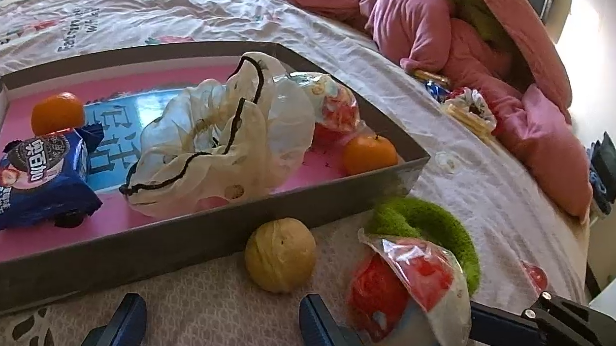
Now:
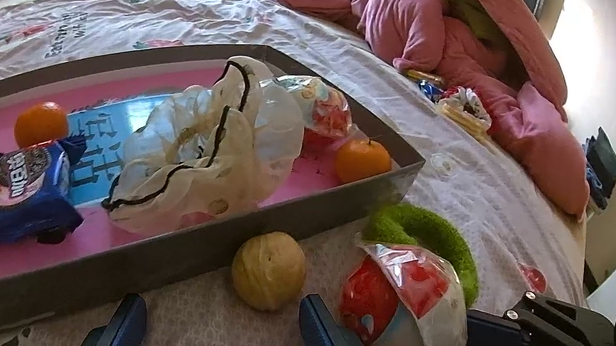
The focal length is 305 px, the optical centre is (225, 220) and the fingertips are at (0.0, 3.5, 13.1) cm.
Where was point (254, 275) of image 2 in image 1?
[268, 258]
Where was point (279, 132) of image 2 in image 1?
[289, 125]
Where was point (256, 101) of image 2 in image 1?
[269, 95]
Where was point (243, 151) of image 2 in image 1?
[257, 141]
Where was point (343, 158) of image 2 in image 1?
[351, 153]
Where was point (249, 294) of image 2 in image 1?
[262, 276]
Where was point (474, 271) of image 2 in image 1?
[476, 264]
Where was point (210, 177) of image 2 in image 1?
[226, 164]
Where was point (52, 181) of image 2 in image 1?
[72, 167]
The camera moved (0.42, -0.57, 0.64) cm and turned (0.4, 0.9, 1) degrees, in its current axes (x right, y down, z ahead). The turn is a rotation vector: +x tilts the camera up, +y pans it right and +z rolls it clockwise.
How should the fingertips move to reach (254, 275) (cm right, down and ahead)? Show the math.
Same point in image 1: (268, 258)
Lens distortion: small
Corrected for the turn = (268, 258) rotated by (-0.4, -0.9, -1) degrees = (264, 259)
Parallax in y = 259 − 275 = -16 px
Pixels from centre = 259 − 220 = 39 px
Depth = (focal length × move down − pixels from centre × move ahead) ÷ parallax = (305 × (-0.57) − 39 × 0.64) ÷ (-16) = (-173.85 − 24.96) ÷ (-16) = -198.81 ÷ (-16) = 12.4 cm
Right of the camera = (x − centre x) × depth ÷ focal length = (254 − 225) × 12.4 ÷ 305 = 1.2 cm
Down from the camera = (y − centre y) × depth ÷ focal length = (275 − 220) × 12.4 ÷ 305 = 2.2 cm
Offset = (right, down, depth) − fingertips = (1.2, 2.2, 12.4) − (0.0, 3.5, 13.1) = (1.2, -1.3, -0.7) cm
Between the fingers? maybe
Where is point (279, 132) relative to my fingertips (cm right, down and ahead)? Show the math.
Same point in image 1: (289, 125)
Lens distortion: small
Corrected for the turn = (289, 125) rotated by (-0.4, -0.9, -1) degrees = (282, 127)
Parallax in y = 127 − 132 = -5 px, too small to triangulate
Depth ≈ 13.9 cm
Right of the camera ≈ 2.6 cm
Down from the camera ≈ -4.2 cm
Offset = (right, down, depth) − fingertips = (2.6, -4.2, 13.9) − (0.0, 3.5, 13.1) = (2.6, -7.7, 0.8) cm
Between the fingers? no
